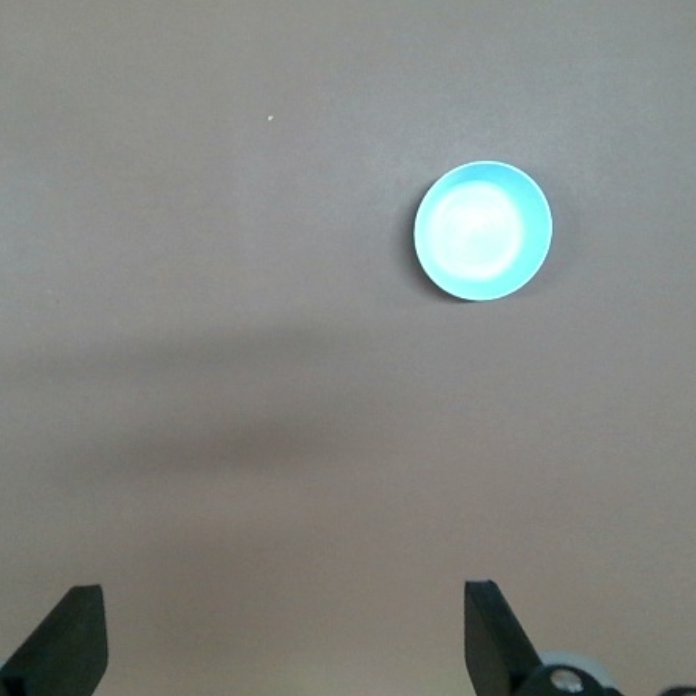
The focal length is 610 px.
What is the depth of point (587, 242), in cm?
57.2
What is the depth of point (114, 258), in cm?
59.8
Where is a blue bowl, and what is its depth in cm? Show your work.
Pixel: (485, 224)
Endpoints: (482, 161), (482, 300)
Size in pixels = 300 - 161 = 139 px
Actual size ~ 12.4 cm
Depth = focal length * actual size / size in pixels = 610 * 12.4 / 139 = 54.4 cm
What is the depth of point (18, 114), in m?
0.574
